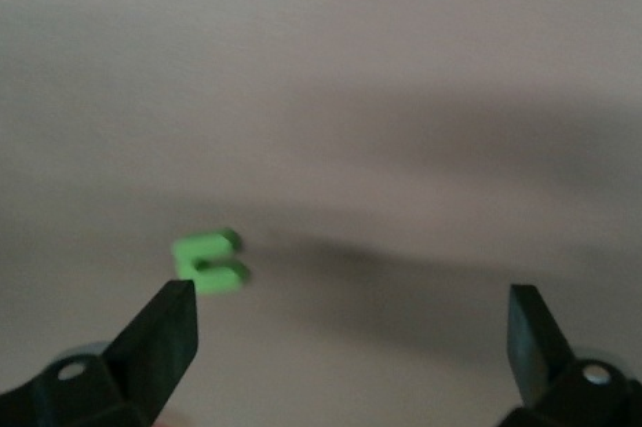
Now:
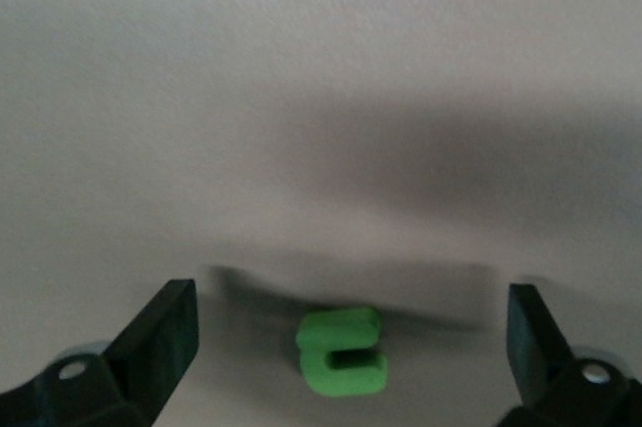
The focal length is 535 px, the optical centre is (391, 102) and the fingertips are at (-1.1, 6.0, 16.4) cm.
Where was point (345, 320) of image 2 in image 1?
[207, 237]
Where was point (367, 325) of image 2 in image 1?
[225, 242]
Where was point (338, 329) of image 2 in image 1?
[202, 243]
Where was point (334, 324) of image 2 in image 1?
[200, 239]
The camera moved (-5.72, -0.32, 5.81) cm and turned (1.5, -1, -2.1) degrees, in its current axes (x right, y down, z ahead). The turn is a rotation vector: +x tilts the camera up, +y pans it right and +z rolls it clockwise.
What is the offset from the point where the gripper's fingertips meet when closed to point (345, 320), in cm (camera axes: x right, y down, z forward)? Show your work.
In image 1: (207, 237)
Lens distortion: small
With the camera's turn undone = (207, 237) rotated by (-1.5, 1, 2.1) degrees = (211, 244)
Disparity in x = 211 - 345 = -134 px
Pixels from centre = 211 - 391 = -180 px
Depth = (focal length · move right - pixels from centre · move ahead) / disparity = (535 · (-5.72) - (-180) · 5.81) / (-134) = (-3060.2 - (-1045.8)) / (-134) = -2014.4 / (-134) = 15.0 cm
Right of the camera = (x - centre x) · depth / focal length = (345 - 391) · 15.0 / 535 = -1.3 cm
Down from the camera = (y - centre y) · depth / focal length = (320 - 102) · 15.0 / 535 = 6.1 cm
From the fingertips = (right, down, depth) - fingertips = (-1.3, 6.1, 15.0) - (-1.1, 6.0, 16.4) = (-0.2, 0.1, -1.4) cm
Would the fingertips close on that exact spot? yes
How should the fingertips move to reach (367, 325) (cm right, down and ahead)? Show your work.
In image 1: (225, 242)
Lens distortion: small
With the camera's turn undone = (225, 242) rotated by (-1.5, 1, 2.1) degrees = (229, 250)
Disparity in x = 229 - 367 = -138 px
Pixels from centre = 229 - 391 = -162 px
Depth = (focal length · move right - pixels from centre · move ahead) / disparity = (535 · (-5.72) - (-162) · 5.81) / (-138) = (-3060.2 - (-941.22)) / (-138) = -2118.98 / (-138) = 15.4 cm
Right of the camera = (x - centre x) · depth / focal length = (367 - 391) · 15.4 / 535 = -0.7 cm
Down from the camera = (y - centre y) · depth / focal length = (325 - 102) · 15.4 / 535 = 6.4 cm
From the fingertips = (right, down, depth) - fingertips = (-0.7, 6.4, 15.4) - (-1.1, 6.0, 16.4) = (0.4, 0.4, -1.0) cm
Would the fingertips close on that exact spot? yes
